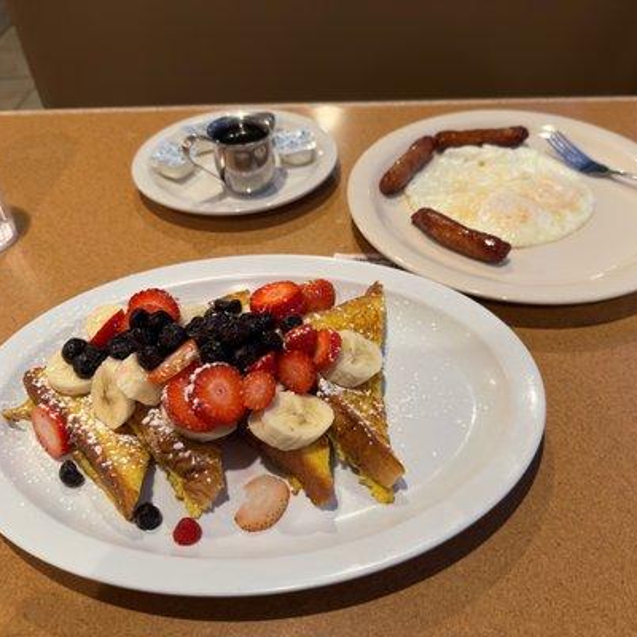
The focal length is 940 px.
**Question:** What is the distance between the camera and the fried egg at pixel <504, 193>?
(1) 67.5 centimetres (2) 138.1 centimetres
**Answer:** 1

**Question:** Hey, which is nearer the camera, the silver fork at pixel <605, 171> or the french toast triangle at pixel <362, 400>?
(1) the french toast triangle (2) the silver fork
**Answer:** 1

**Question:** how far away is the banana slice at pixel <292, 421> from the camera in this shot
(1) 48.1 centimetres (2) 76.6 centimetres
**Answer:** 1

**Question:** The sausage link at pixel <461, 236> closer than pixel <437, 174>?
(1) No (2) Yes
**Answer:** 2

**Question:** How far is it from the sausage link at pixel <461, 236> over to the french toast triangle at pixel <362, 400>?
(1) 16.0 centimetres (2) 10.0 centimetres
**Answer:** 1

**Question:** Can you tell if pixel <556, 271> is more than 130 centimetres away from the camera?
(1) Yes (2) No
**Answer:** 2

